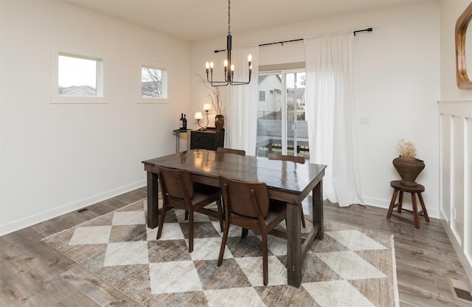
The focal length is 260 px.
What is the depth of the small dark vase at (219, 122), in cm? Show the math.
Opposite edges: (219, 114), (219, 130)
True span ≈ 29.9 cm
Span in pixels = 130 - 114 = 16 px
Distance = focal length * true span / span in pixels = 260 * 29.9 / 16 = 485.9 cm
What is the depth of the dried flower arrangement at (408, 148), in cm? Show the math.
Opposite edges: (396, 148), (416, 148)
True span ≈ 25.6 cm
Span in pixels = 416 - 396 = 20 px
Distance = focal length * true span / span in pixels = 260 * 25.6 / 20 = 332.8 cm
